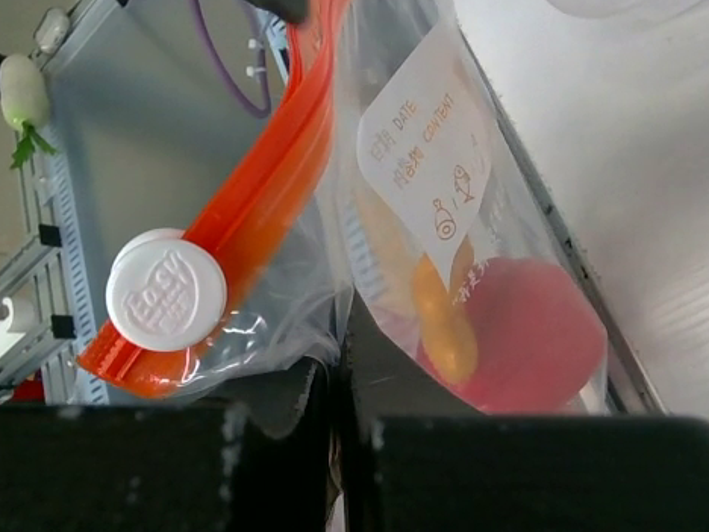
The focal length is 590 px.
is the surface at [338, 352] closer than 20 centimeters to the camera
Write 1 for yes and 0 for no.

1

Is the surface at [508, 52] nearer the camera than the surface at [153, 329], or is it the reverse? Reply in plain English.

When the surface at [508, 52] and the surface at [153, 329] are compared by distance to the camera, the closer is the surface at [153, 329].

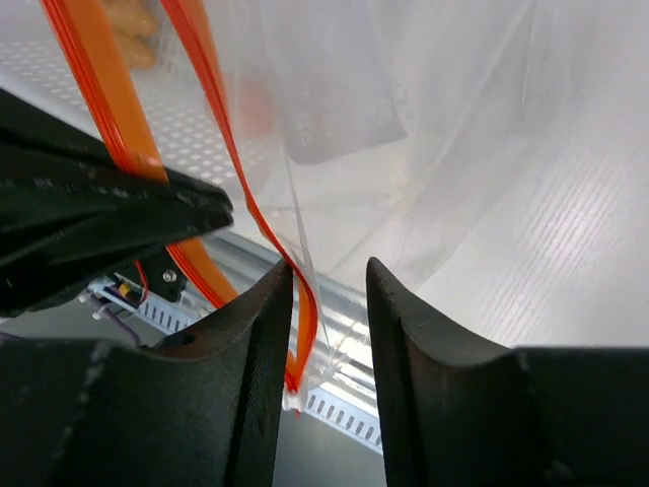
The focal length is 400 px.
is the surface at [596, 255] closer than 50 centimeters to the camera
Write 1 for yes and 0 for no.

1

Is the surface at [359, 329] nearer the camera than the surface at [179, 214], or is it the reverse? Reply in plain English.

When the surface at [359, 329] and the surface at [179, 214] are compared by distance to the camera, the closer is the surface at [179, 214].

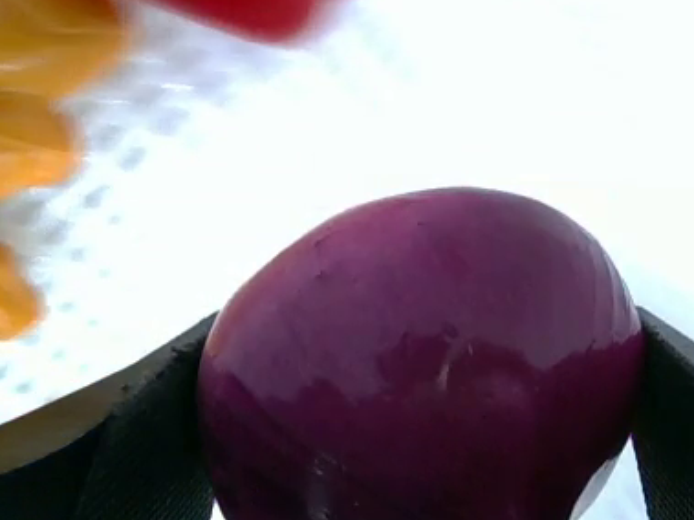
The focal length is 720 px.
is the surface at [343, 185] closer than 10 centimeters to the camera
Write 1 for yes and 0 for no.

0

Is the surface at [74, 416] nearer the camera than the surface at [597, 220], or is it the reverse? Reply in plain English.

When the surface at [74, 416] and the surface at [597, 220] are compared by distance to the camera, the closer is the surface at [74, 416].

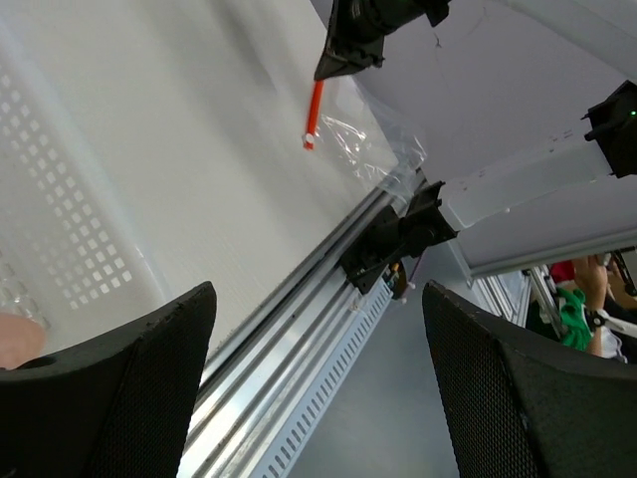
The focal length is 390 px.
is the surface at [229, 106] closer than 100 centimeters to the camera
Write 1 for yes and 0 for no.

1

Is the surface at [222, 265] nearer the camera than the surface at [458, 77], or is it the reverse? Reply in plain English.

When the surface at [222, 265] and the surface at [458, 77] are compared by distance to the camera, the closer is the surface at [222, 265].

